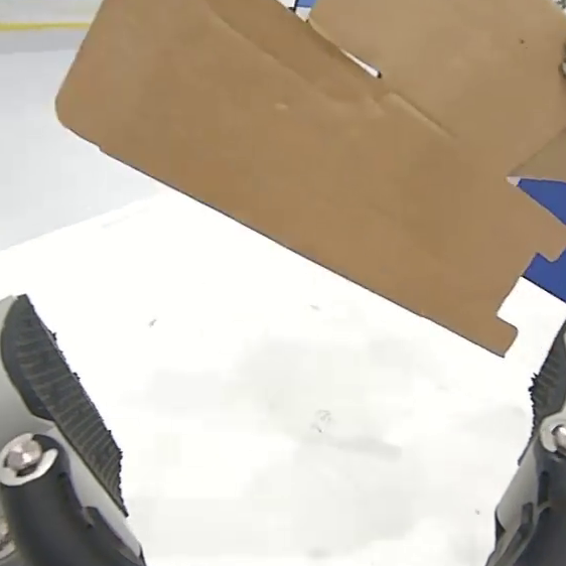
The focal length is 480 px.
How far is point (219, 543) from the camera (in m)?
0.299
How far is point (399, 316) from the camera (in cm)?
52.7
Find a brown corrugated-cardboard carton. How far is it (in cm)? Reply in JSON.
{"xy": [198, 80], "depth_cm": 17.2}
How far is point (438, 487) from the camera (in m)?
0.380
